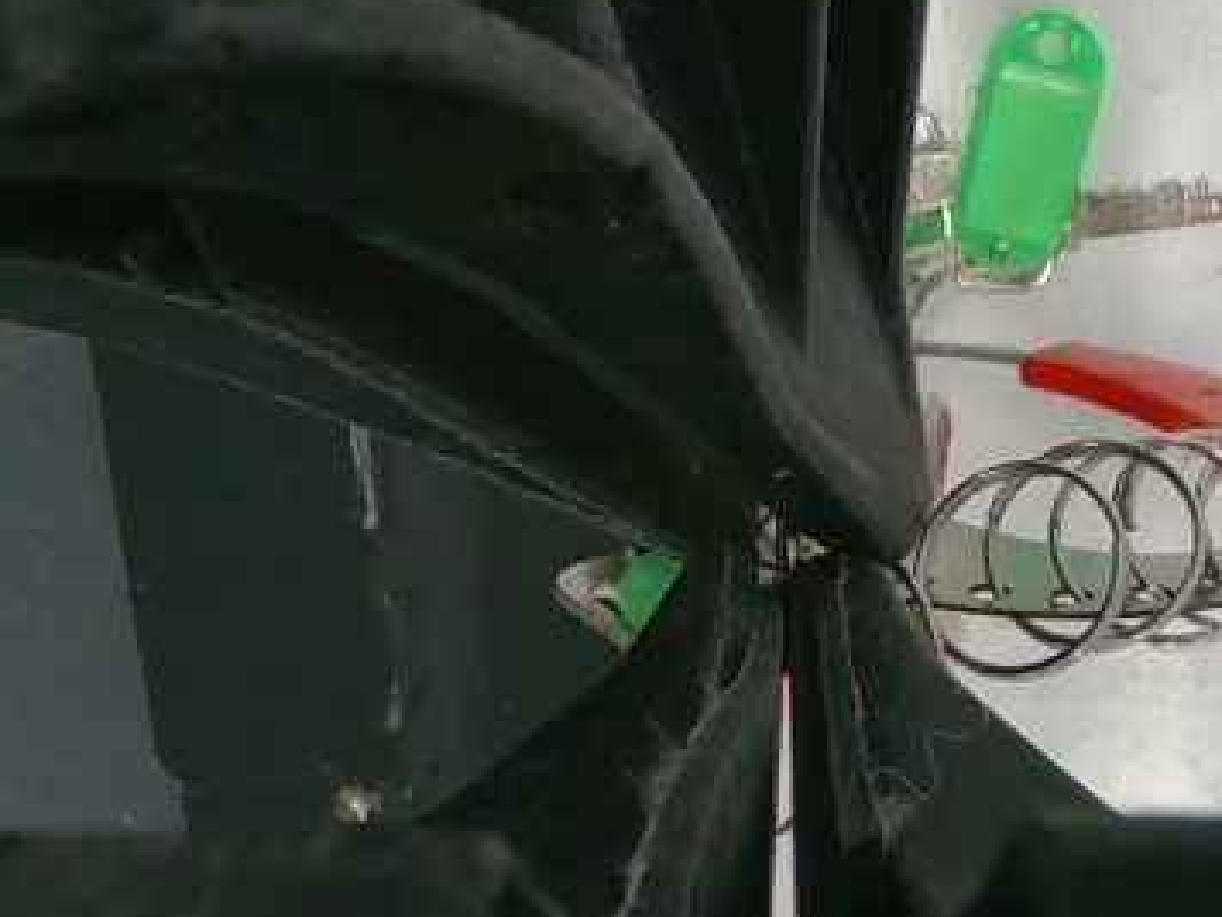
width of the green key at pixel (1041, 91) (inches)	0.9
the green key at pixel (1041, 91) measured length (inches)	1.9
